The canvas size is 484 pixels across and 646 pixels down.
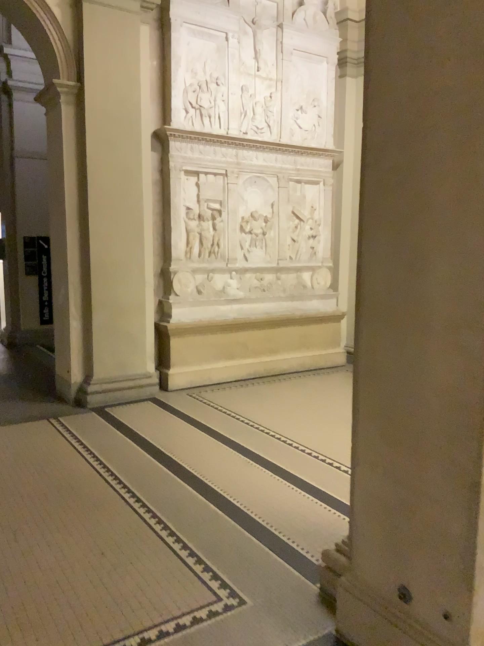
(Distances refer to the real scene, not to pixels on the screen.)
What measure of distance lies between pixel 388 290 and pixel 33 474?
2914 mm

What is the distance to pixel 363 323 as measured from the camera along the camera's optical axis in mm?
2072

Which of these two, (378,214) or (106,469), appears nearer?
(378,214)

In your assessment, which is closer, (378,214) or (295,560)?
(378,214)

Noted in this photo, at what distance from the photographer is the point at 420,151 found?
1802 millimetres

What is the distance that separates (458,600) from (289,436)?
2.79 meters

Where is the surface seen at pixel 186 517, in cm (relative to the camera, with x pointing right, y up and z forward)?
(-32, -118, 316)

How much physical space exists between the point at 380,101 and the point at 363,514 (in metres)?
1.57

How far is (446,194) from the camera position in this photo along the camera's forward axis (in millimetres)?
1729

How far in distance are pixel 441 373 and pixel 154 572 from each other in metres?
1.73

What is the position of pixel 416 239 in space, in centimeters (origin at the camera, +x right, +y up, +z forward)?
(60, 26, 184)

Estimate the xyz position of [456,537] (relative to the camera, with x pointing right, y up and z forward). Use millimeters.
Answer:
(712, -732, 1780)

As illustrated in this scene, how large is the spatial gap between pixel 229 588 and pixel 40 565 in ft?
3.13

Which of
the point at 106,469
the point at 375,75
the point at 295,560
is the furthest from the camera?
the point at 106,469

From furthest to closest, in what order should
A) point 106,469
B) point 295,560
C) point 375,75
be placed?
point 106,469 > point 295,560 > point 375,75

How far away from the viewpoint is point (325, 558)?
8.11 ft

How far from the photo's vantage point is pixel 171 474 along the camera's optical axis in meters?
3.76

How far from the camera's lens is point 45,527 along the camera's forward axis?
9.93 ft

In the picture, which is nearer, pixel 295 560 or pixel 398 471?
pixel 398 471

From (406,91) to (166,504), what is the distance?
104 inches

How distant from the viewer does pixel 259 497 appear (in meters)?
3.43

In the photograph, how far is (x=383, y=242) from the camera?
77.8 inches

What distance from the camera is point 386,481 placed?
6.64 ft
